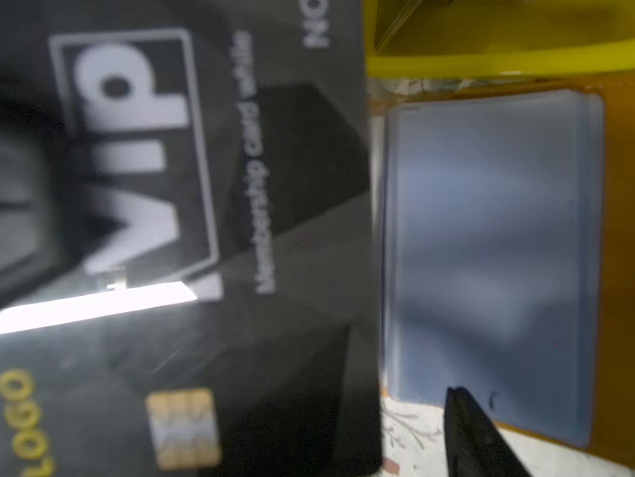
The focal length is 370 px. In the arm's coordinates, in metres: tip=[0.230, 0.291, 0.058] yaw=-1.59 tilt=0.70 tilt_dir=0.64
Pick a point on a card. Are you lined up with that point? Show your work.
Card: pixel (196, 162)
Going straight down, the gripper lands at: (405, 361)
Offset right in the picture ≈ 0.009 m, ignoring height (the point only appears left of the landing spot because of the viewpoint)
Offset up in the picture ≈ 0.051 m
Picture right, in the arm's axes = (cos(yaw), sin(yaw)) = (cos(-1.59), sin(-1.59)) = (-0.019, -1.000)
Picture up, in the arm's axes = (-sin(yaw), cos(yaw)) = (1.000, -0.019)
Move = offset right · picture right + offset up · picture up = 0.009 · (-0.019, -1.000) + 0.051 · (1.000, -0.019) = (0.051, -0.010) m
New position = tip + move = (0.230, 0.291) + (0.051, -0.010) = (0.281, 0.281) m
Distance to move = √(0.051² + (-0.010)²) = 0.052 m
Lined up (within 0.02 m)? 0.052 ≥ 0.02, so no
